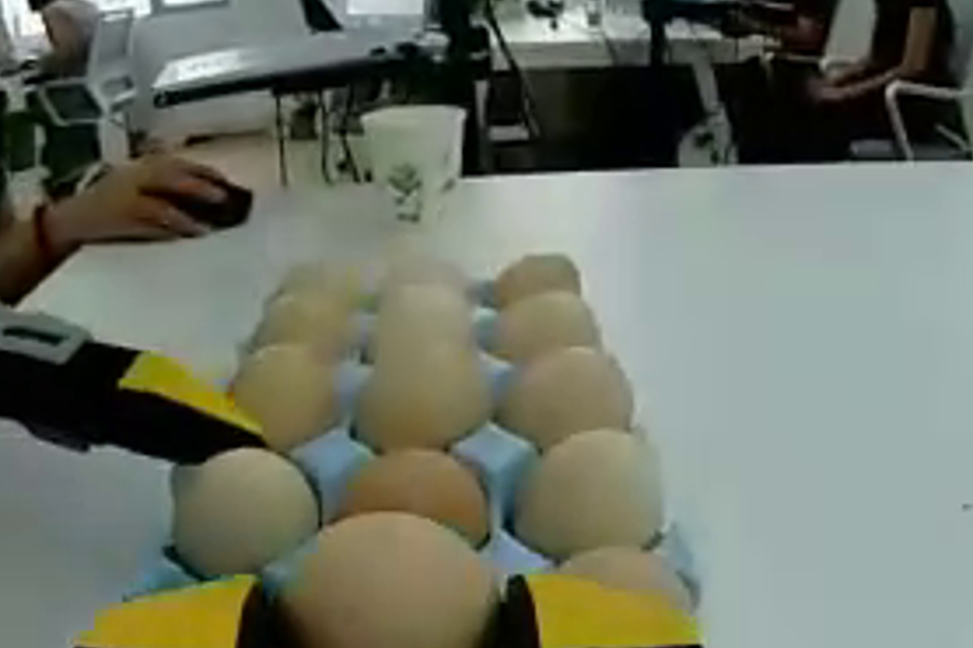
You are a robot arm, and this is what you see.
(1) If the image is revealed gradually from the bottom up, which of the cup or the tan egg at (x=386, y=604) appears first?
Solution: The tan egg.
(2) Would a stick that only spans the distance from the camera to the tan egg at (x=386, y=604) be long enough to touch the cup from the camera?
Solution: No.
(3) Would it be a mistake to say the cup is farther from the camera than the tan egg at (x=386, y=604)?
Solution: No.
